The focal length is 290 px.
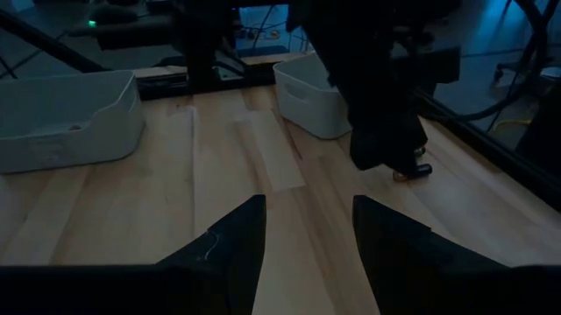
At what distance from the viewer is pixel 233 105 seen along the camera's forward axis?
1.714 ft

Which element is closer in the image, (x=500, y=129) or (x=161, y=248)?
(x=161, y=248)

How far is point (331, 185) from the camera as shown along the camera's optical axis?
34.9 centimetres

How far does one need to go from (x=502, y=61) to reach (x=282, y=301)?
12.186 feet

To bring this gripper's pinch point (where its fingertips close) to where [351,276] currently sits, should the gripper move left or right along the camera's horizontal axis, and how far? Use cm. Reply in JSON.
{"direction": "right", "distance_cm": 5.1}

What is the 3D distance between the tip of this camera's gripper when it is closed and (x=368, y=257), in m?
0.029

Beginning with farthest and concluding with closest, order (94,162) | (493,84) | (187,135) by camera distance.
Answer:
(493,84) → (187,135) → (94,162)

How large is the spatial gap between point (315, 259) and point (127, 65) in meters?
0.825

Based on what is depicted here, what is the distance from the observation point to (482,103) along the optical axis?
2243 mm

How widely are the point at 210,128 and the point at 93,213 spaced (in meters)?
0.204

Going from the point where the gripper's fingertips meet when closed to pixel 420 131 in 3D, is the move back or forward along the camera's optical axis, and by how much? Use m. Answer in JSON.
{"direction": "forward", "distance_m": 0.116}

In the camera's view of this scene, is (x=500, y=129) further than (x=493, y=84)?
No

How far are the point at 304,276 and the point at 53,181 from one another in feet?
1.133

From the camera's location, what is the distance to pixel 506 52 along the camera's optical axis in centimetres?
310.5

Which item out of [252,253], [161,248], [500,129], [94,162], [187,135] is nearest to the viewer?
[252,253]

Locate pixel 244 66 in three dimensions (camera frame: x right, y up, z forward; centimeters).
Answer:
(-8.1, 20.1, 61.3)

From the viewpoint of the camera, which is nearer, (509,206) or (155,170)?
(509,206)

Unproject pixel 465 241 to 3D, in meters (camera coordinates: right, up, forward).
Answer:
(0.181, -0.082, 0.280)

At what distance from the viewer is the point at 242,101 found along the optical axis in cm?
53.4

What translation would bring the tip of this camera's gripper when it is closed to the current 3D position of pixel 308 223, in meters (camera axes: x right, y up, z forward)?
(0.018, -0.050, 0.194)

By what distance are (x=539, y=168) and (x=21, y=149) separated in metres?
0.641

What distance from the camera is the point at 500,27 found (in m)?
3.530

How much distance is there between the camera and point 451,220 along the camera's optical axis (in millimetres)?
301

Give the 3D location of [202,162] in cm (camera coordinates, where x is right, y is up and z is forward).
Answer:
(-11.0, -0.4, 39.0)

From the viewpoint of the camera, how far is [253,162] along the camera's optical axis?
38.7cm

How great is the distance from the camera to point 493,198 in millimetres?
324

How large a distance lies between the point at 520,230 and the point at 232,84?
498 millimetres
